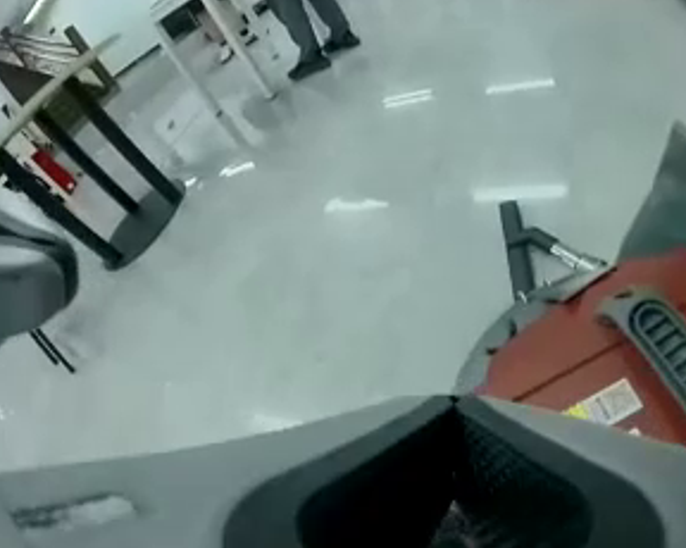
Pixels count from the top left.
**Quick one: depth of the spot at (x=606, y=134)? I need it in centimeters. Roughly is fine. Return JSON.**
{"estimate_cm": 72}

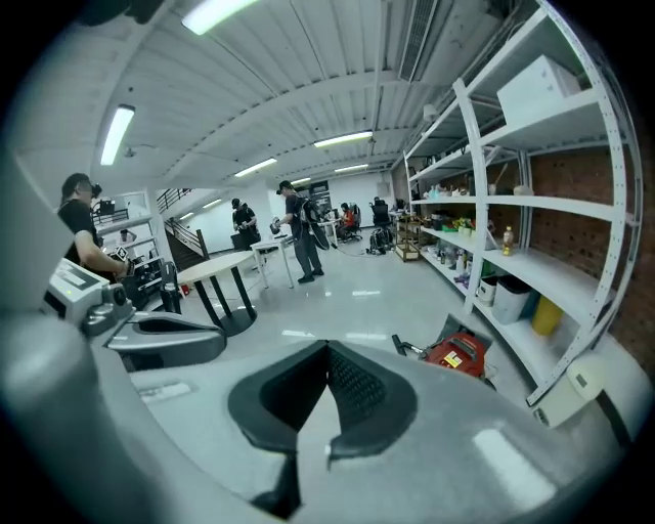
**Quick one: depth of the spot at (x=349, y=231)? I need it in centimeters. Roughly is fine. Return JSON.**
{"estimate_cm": 473}

